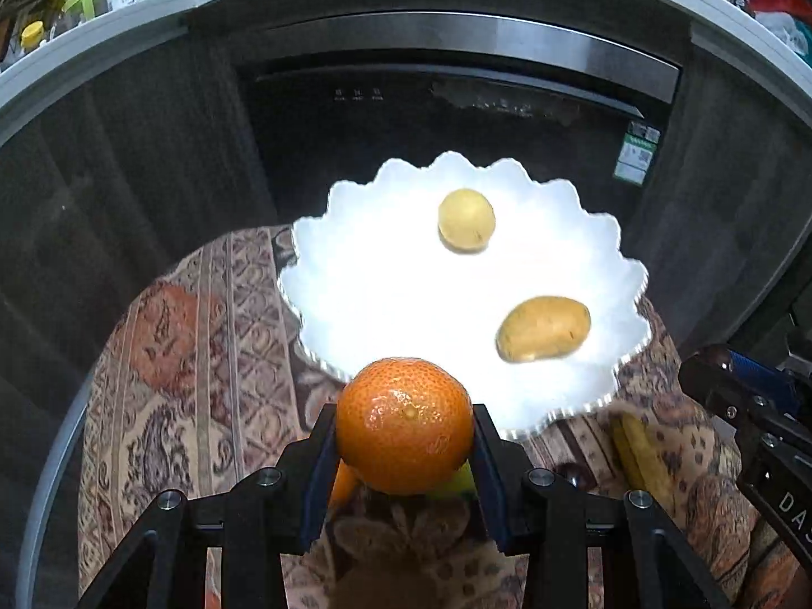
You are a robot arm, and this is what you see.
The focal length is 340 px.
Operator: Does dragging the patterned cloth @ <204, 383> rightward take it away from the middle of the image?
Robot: No
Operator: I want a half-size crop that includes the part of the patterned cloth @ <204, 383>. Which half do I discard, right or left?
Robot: Right
